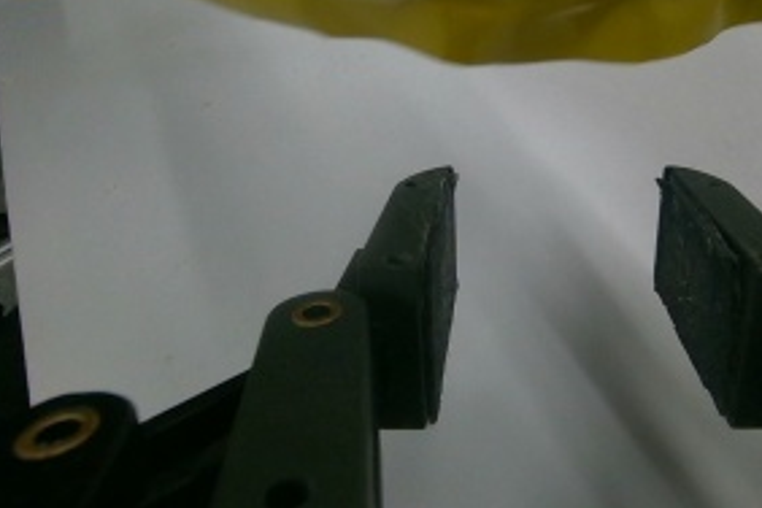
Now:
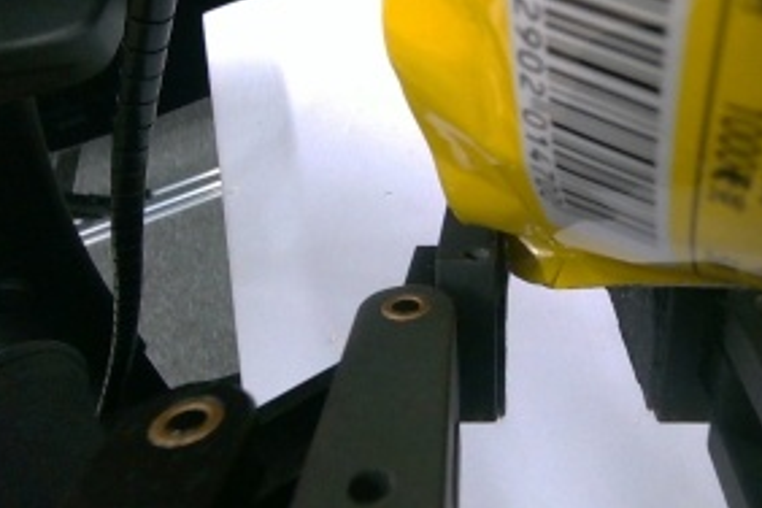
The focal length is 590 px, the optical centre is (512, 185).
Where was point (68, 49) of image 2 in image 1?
out of view
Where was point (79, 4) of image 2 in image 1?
out of view
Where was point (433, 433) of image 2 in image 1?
on the gripper
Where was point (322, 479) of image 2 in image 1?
on the gripper
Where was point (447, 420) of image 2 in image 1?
on the gripper
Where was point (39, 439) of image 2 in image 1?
out of view
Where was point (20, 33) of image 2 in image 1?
out of view
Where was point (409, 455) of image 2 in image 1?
on the gripper
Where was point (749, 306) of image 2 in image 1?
on the gripper
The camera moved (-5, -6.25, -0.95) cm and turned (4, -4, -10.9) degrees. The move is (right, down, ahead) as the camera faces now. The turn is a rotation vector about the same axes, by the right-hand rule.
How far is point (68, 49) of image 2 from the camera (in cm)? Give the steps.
Match in image 1: out of view, so can't triangulate
Estimated depth ≈ 20.1 cm
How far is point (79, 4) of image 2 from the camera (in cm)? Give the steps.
Match in image 1: out of view, so can't triangulate
Estimated depth ≈ 21.4 cm
